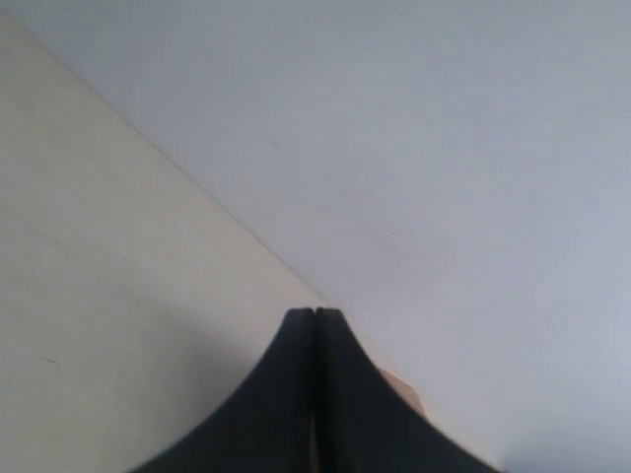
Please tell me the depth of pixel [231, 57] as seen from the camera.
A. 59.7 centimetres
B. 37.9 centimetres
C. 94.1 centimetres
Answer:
A
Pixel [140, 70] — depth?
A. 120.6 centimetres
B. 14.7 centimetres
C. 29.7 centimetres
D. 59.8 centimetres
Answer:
D
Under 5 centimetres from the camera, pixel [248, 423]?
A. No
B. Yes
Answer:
A
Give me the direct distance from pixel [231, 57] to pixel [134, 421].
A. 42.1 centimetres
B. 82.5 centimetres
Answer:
A
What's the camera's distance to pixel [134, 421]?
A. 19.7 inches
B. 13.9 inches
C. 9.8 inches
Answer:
B
